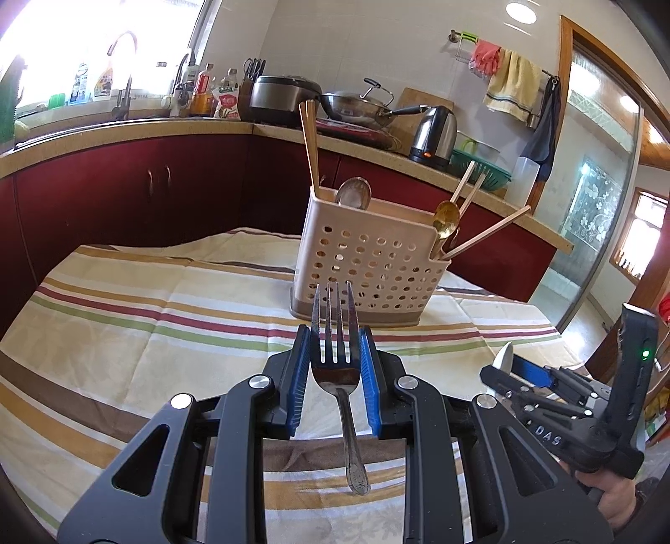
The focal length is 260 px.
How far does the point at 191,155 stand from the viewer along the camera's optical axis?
595mm

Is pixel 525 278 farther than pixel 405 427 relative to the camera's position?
Yes

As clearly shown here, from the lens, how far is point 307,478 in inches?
5.76

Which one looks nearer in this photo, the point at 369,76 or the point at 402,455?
the point at 402,455

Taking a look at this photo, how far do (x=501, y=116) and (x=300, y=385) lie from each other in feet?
4.442

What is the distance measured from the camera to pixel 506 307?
1.524 ft

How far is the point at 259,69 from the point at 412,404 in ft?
4.443

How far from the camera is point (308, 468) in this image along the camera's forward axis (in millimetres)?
154

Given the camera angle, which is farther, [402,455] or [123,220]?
[123,220]

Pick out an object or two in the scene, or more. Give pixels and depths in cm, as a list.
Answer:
- kettle (434, 136): 71.4 cm
- metal fork (337, 377): 10.8 cm
- wok (356, 107): 80.2 cm
- striped tablecloth (126, 318): 21.5 cm
- perforated utensil holder (369, 268): 27.5 cm
- metal spoon (354, 193): 27.5 cm

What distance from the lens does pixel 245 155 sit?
32.07 inches

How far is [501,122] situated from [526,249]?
2.375 feet

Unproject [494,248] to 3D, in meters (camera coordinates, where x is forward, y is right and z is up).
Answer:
(0.652, 0.468, 0.062)

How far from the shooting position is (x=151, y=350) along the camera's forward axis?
0.198 meters

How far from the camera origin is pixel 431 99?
95.8cm

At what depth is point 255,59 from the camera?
2.842 feet

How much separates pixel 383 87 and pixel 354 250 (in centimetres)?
119.6

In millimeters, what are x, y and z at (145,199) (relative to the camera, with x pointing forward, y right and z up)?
(507, -483, 179)
